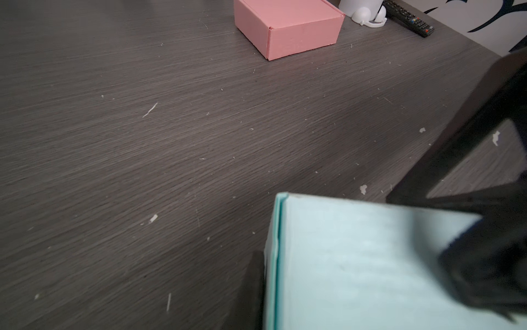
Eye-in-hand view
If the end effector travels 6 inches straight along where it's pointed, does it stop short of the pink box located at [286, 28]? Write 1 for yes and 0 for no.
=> 1
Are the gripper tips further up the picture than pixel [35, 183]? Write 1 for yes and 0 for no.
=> 0.
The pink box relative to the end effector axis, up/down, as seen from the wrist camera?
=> Move 4.9 inches up.
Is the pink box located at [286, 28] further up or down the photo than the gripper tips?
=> In the photo, the pink box located at [286, 28] appears further up.
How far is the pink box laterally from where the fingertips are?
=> Just about 1.0 inches right.
